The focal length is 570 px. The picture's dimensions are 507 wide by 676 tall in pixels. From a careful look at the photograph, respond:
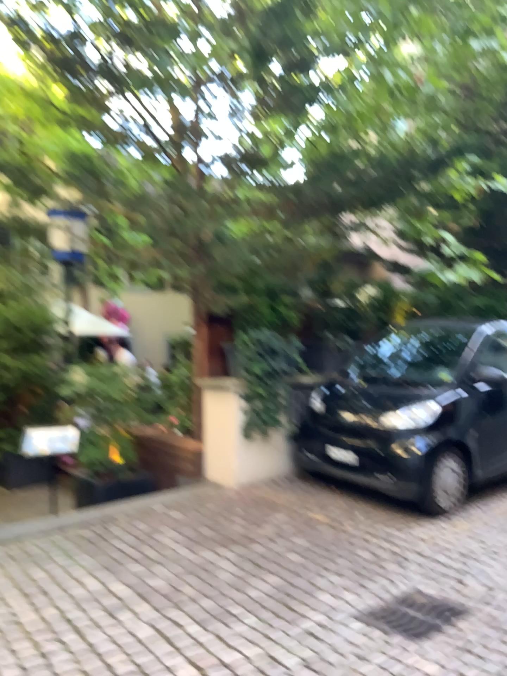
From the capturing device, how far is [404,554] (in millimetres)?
3631

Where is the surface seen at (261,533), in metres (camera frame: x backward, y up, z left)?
(-3.93, -1.40, -0.06)

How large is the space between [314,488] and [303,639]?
2130 mm

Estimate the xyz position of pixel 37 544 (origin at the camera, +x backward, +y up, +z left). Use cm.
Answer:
(-376, -141, 142)

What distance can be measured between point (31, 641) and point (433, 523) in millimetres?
2773

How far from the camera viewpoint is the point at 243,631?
8.91ft

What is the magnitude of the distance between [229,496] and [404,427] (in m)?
1.45

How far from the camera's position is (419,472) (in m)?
4.22

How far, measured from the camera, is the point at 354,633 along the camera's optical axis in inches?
106

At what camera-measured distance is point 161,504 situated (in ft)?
14.0

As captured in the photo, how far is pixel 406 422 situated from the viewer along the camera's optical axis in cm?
437

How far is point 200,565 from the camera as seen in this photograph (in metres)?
3.47

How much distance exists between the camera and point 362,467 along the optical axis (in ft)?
14.7

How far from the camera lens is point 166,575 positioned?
3312mm

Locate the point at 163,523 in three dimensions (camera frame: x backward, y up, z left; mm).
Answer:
(-4020, -1358, 626)
